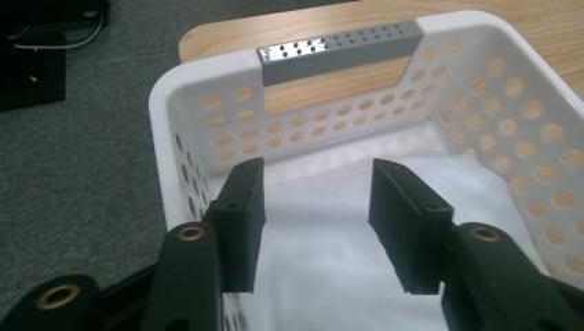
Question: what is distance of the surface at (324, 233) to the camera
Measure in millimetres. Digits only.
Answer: 153

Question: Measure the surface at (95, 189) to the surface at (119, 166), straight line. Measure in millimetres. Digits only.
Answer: 88

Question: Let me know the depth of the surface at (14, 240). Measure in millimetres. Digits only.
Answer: 767

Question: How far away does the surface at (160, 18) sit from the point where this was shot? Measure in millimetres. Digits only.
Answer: 1146

